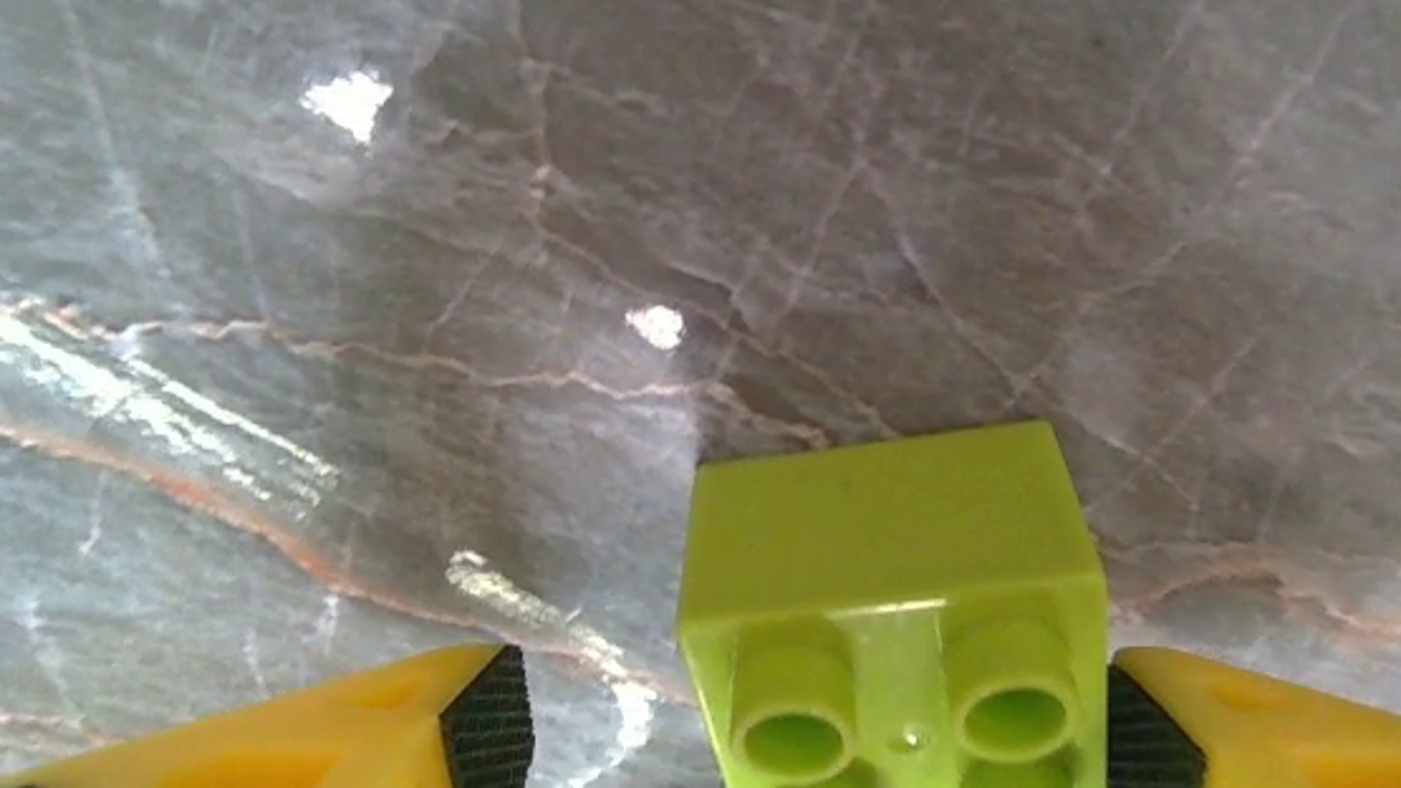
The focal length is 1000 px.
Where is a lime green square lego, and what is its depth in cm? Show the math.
Location: (897, 640)
Edges: (698, 694), (1106, 640)
Span in the image = √((1106 − 698)² + (694 − 640)²) = 412 px
Actual span ≈ 3.1 cm
Depth = focal length × actual span ÷ span in the image = 1000 × 3.1 ÷ 412 = 7.5 cm
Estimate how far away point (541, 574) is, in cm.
9.5
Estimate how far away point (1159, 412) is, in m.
0.086
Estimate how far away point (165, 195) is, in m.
0.075
